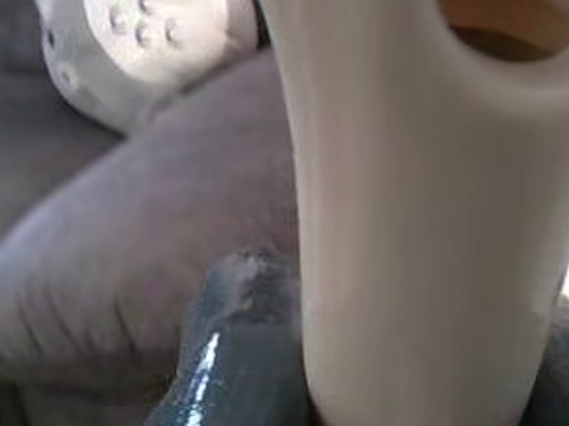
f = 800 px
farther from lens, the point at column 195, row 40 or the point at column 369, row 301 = point at column 195, row 40
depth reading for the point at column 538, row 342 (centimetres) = 6.5
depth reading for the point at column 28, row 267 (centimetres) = 59.2
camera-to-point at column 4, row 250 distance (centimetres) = 63.7
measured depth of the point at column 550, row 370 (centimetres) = 6.5
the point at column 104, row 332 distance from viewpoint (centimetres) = 54.2
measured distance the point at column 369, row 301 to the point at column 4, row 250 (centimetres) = 61.9
